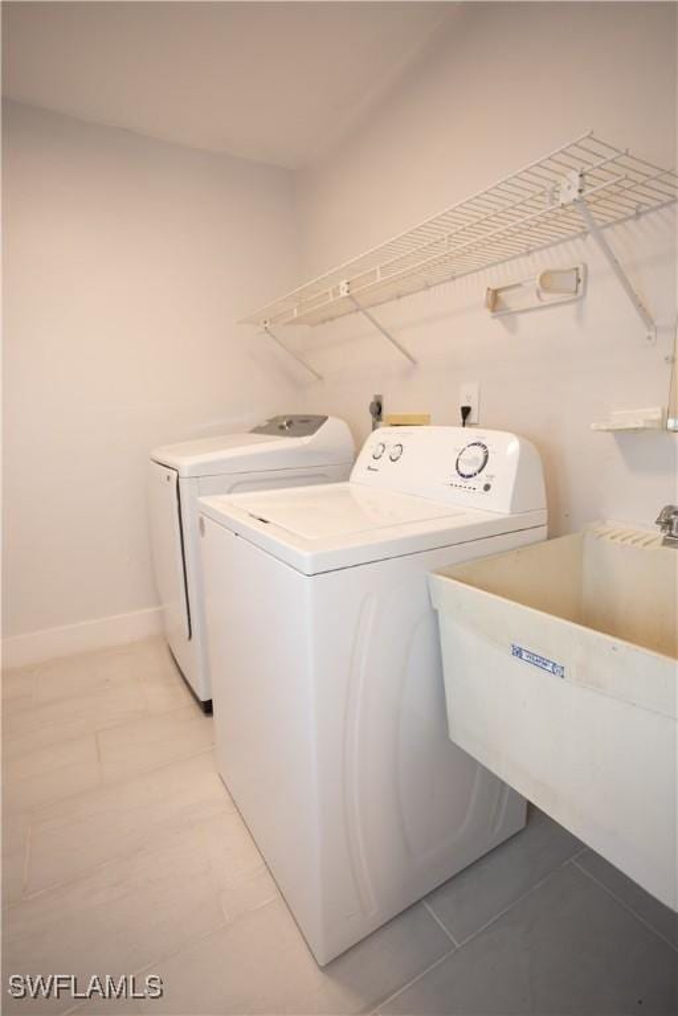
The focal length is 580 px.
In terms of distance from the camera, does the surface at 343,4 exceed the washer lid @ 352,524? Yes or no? yes
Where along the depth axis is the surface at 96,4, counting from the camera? 1.77 metres
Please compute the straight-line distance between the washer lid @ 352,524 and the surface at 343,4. 1.67 metres
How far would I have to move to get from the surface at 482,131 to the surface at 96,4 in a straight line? 1.26 metres
